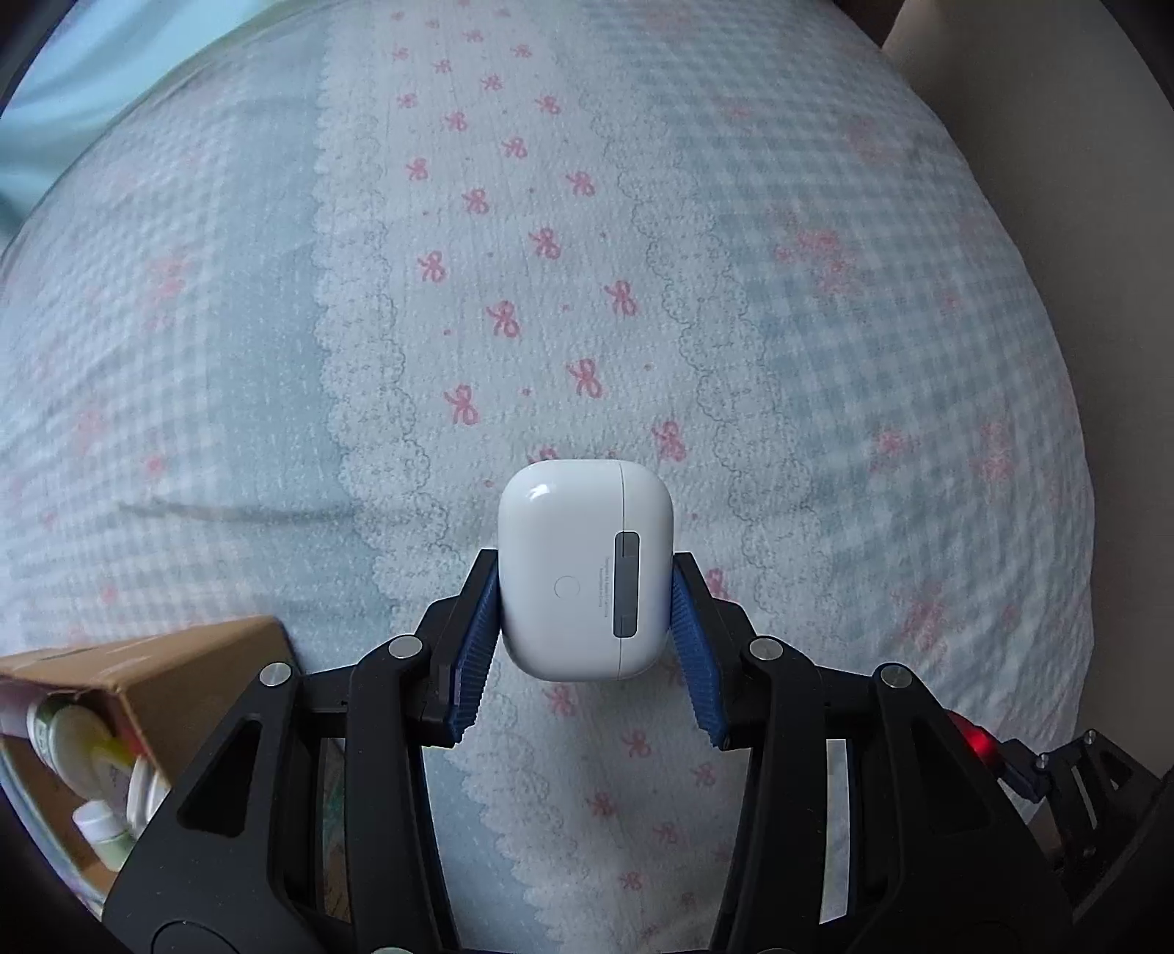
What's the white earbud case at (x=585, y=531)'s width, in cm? 4.0 cm.
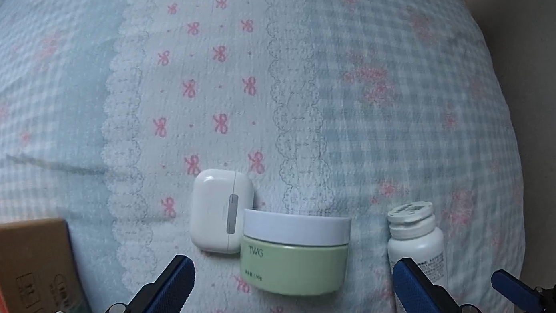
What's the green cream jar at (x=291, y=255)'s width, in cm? 6.2 cm.
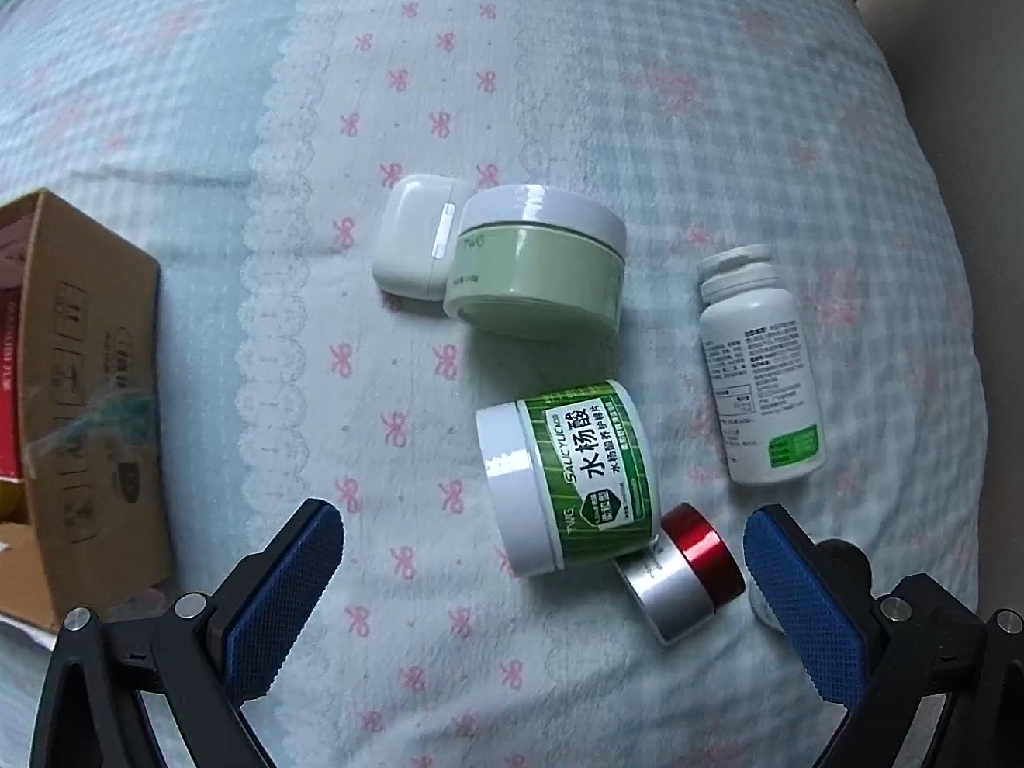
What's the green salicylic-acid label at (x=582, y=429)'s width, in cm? 3.3 cm.
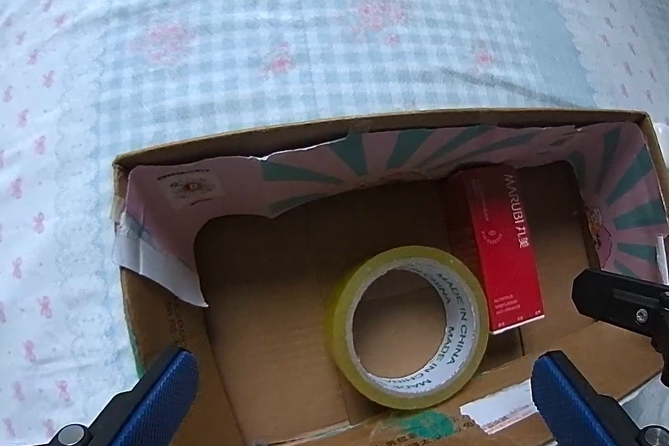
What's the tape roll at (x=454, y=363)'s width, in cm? 9.7 cm.
